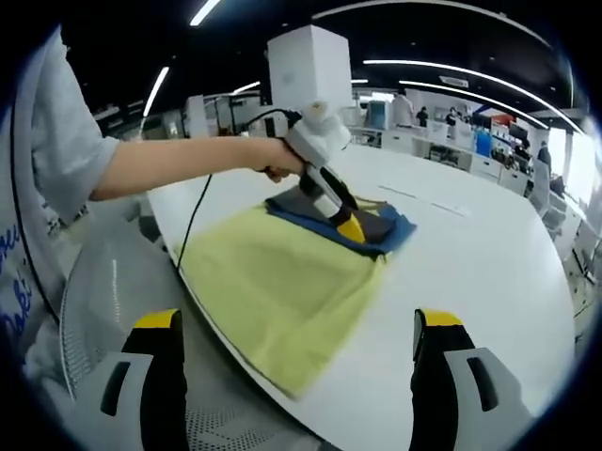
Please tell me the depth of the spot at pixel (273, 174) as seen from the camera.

That's 28.6 centimetres.

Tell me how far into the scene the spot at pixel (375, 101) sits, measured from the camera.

That's 197.0 centimetres.

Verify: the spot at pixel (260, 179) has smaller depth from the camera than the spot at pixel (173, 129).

Yes.

